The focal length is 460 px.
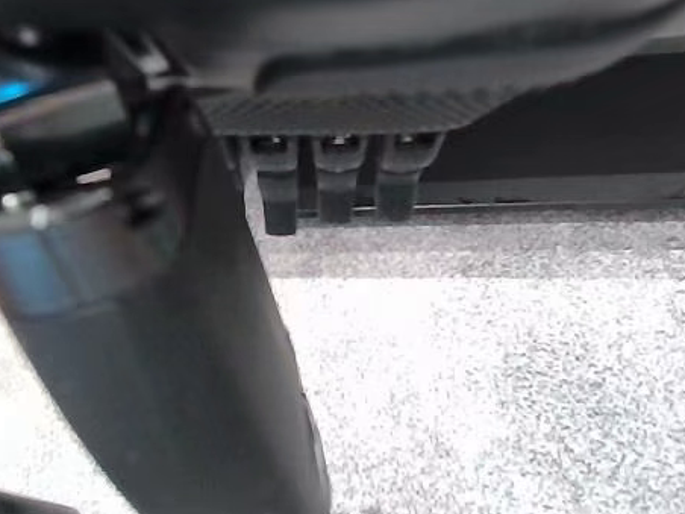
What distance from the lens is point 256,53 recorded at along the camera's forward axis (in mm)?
52

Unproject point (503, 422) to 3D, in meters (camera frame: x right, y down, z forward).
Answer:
(0.138, 0.144, 0.417)

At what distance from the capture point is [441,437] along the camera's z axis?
41.4cm

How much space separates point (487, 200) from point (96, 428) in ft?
1.60

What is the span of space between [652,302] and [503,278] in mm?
129

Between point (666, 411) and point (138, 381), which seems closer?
point (138, 381)

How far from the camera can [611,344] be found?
0.45m

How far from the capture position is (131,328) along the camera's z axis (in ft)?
0.19

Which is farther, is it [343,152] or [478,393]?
[478,393]

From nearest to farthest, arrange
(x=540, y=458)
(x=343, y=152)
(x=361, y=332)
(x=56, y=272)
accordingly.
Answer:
1. (x=56, y=272)
2. (x=343, y=152)
3. (x=540, y=458)
4. (x=361, y=332)

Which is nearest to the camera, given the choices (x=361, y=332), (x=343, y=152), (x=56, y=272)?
(x=56, y=272)

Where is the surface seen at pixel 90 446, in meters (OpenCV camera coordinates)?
(-0.040, 0.030, 0.068)

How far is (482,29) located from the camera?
5.1 centimetres

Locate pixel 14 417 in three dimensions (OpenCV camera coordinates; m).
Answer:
(-0.345, 0.169, 0.447)

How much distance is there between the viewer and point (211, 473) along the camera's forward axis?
7.5 cm

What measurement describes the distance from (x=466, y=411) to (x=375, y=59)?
418 millimetres

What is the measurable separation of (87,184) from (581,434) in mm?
452

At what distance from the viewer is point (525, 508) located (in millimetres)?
382

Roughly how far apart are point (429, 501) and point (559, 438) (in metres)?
0.12

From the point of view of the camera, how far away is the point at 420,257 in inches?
20.35

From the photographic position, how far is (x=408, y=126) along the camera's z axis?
8.0 centimetres

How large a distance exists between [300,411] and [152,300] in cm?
4.4
